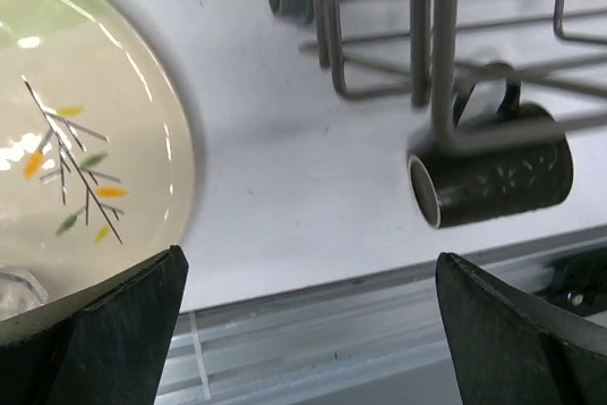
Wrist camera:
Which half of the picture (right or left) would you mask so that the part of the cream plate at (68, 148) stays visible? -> Right
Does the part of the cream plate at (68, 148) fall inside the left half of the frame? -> Yes
